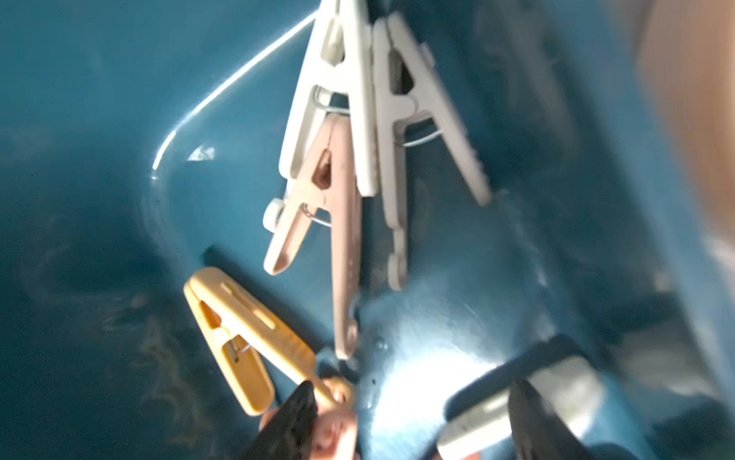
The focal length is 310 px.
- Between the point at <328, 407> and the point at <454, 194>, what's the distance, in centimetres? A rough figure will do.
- The vector from the point at <328, 407> to the point at <454, 194> has a length of 9 centimetres.
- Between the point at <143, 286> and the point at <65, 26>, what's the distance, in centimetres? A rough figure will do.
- The vector from the point at <143, 286> to the point at <65, 26> has a length of 8 centimetres.
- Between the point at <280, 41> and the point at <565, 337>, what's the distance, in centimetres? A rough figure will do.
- The vector from the point at <280, 41> to the point at <565, 337> has a length of 13 centimetres.
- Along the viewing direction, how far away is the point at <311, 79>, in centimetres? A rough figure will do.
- The point at <311, 79> lies at roughly 10 centimetres from the camera.
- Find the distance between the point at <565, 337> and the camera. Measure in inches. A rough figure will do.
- The point at <565, 337> appears at a camera distance of 4 inches.
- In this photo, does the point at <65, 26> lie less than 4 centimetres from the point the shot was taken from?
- No.
